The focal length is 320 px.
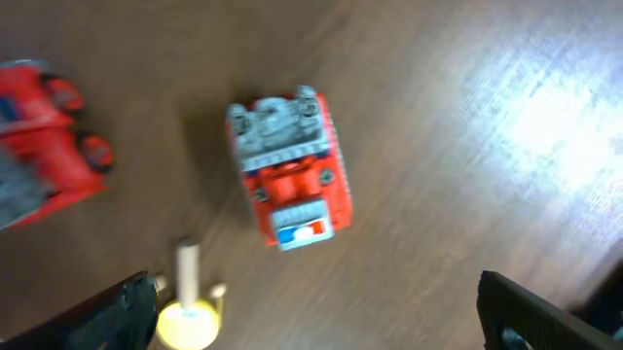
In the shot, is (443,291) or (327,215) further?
(443,291)

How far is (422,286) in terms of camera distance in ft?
0.887

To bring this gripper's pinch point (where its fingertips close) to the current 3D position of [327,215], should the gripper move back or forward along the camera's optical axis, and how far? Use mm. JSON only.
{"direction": "forward", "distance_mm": 76}

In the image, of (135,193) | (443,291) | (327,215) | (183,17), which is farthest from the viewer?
(443,291)

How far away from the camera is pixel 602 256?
0.883 ft

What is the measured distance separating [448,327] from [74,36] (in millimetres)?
379

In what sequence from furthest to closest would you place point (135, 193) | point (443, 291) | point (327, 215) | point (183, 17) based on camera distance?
point (443, 291) → point (135, 193) → point (183, 17) → point (327, 215)

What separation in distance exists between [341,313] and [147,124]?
8.71 inches

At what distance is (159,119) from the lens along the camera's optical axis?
0.777 ft

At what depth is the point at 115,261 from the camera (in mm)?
258

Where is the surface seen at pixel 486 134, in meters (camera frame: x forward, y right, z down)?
(0.246, 0.139, -0.031)

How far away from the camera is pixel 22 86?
18.9 cm

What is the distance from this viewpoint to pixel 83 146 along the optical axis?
0.211m

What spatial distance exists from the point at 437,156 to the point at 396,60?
80 mm

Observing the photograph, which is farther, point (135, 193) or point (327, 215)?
point (135, 193)

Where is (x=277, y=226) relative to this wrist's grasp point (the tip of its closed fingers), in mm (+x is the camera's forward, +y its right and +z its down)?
(76, -16, -7)

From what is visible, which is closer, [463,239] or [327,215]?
[327,215]

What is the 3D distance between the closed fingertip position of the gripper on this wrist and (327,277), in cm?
18.0

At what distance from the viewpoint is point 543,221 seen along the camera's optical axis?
0.262 metres

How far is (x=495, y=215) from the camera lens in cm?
25.9

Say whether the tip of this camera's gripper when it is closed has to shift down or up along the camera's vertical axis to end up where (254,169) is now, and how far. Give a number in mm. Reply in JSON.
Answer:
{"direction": "up", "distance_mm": 37}

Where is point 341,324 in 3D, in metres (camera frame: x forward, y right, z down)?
(0.276, 0.028, 0.132)

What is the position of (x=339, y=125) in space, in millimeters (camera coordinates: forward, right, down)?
(242, 23, -37)

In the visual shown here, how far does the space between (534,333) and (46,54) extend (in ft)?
1.019

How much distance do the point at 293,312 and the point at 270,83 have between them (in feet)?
0.629

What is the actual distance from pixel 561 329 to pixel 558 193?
24.8 centimetres

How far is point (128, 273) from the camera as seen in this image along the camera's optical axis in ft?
0.856
